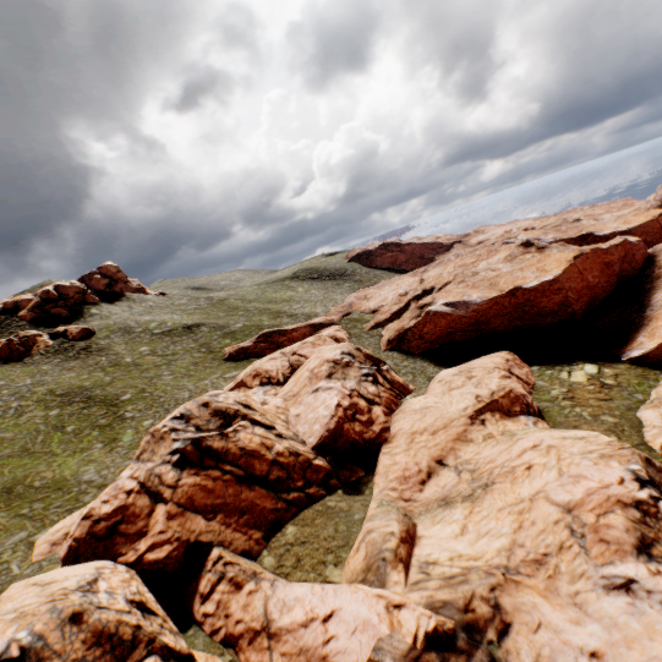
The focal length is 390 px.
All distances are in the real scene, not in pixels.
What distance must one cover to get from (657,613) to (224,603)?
64.1 feet

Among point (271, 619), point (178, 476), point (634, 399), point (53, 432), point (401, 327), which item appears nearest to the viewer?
point (271, 619)

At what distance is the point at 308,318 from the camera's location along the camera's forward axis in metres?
65.9

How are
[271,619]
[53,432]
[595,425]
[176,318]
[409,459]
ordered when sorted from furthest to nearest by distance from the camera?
[176,318] → [53,432] → [595,425] → [409,459] → [271,619]

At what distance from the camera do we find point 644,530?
1694cm

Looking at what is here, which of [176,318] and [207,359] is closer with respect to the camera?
[207,359]

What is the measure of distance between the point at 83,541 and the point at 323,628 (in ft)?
47.3

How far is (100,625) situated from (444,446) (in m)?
23.1

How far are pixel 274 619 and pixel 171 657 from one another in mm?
4777

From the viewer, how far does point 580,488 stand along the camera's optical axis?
63.7ft

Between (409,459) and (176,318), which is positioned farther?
(176,318)

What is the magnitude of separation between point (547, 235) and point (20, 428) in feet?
280

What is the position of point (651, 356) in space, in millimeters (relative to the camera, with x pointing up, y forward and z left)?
(-2703, 39733, -32902)

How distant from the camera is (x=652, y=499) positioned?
58.2ft

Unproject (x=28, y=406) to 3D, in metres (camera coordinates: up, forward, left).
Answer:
(-8.58, 44.08, 33.81)

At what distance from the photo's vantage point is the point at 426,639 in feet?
54.9

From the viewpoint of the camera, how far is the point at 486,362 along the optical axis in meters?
40.3

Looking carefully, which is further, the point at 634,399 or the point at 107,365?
the point at 107,365

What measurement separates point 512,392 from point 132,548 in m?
29.7

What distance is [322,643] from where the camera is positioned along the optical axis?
703 inches

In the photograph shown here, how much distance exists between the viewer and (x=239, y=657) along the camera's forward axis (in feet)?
62.0

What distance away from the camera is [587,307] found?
5282cm

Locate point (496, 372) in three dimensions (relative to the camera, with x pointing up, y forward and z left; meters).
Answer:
(-4.02, 37.00, -15.74)
